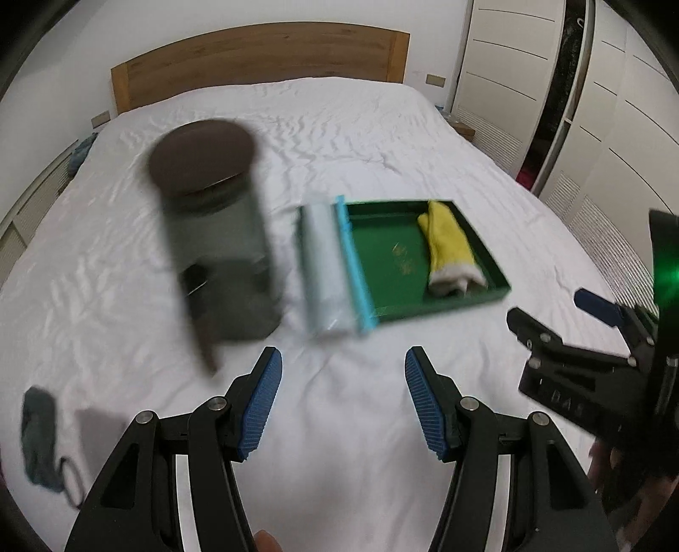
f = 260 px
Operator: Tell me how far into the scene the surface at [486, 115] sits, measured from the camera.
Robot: About 120.3 centimetres
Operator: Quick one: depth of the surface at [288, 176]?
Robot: About 50.6 centimetres
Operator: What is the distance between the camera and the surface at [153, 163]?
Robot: About 11.7 centimetres
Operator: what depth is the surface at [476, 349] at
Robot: About 29.3 centimetres
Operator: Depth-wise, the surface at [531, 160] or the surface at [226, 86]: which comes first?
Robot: The surface at [226, 86]
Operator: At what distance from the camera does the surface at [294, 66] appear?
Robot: About 103.9 centimetres
